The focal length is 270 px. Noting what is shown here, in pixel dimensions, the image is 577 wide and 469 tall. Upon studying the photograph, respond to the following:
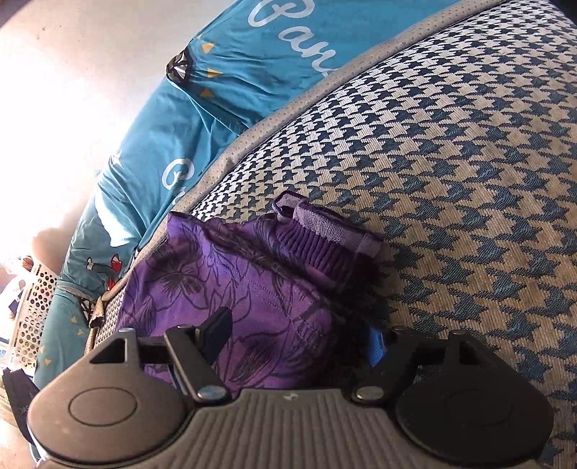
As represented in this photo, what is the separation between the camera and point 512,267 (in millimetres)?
103

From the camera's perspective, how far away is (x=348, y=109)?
240mm

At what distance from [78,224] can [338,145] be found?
2.097ft

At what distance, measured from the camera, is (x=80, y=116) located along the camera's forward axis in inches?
14.70

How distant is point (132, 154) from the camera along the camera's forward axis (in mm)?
382

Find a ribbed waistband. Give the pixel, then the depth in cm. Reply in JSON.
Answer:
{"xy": [325, 235], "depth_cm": 15.7}

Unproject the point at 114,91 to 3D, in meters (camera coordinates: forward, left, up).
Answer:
(0.357, 0.329, 0.296)

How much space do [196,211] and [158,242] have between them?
12.4cm

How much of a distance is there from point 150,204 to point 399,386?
1.615 ft

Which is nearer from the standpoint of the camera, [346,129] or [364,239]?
[364,239]

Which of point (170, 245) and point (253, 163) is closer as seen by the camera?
point (170, 245)

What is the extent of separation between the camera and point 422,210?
0.153m

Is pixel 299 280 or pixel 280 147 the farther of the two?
pixel 280 147

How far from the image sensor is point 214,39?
27.0 cm

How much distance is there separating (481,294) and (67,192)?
0.799m

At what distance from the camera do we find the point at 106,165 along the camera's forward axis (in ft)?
1.364

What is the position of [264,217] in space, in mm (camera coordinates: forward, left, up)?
(213, 21, 27)

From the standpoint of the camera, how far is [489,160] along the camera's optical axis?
12.8cm
